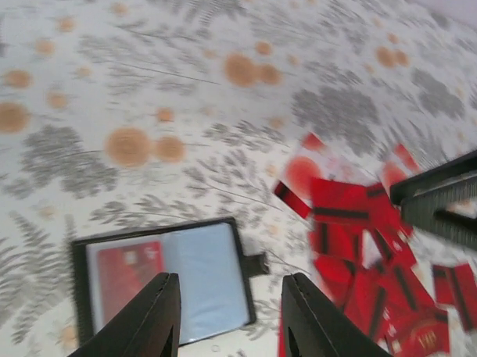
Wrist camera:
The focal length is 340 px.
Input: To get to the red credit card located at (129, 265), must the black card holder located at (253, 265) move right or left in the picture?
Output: left
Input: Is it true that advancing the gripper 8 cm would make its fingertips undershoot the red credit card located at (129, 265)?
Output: yes
